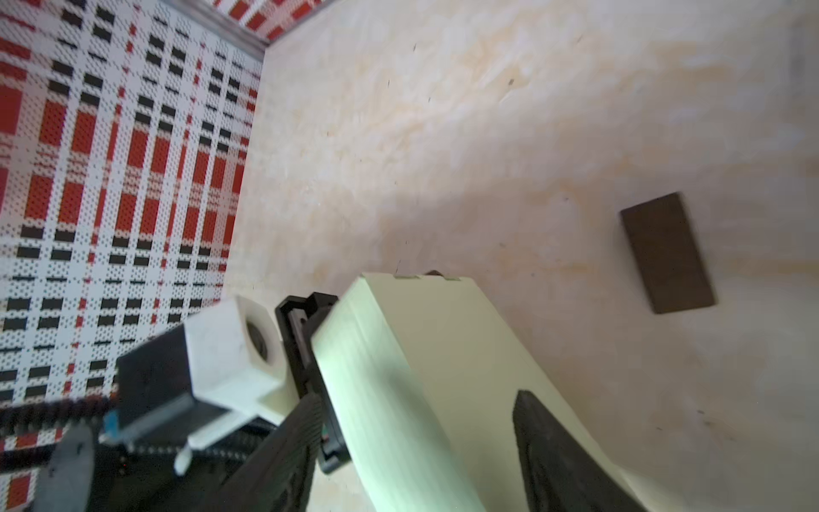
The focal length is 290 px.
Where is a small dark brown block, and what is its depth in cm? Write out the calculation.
Location: (655, 221)
Edge pixels: (649, 201), (685, 309)
Size in pixels = √((685 - 649)² + (309 - 201)²) = 114 px
True size ≈ 6.4 cm
Depth = focal length × true size / size in pixels = 290 × 6.4 / 114 = 16.3 cm
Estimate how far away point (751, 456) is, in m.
0.149
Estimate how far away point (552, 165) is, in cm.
22.8
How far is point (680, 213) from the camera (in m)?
0.161
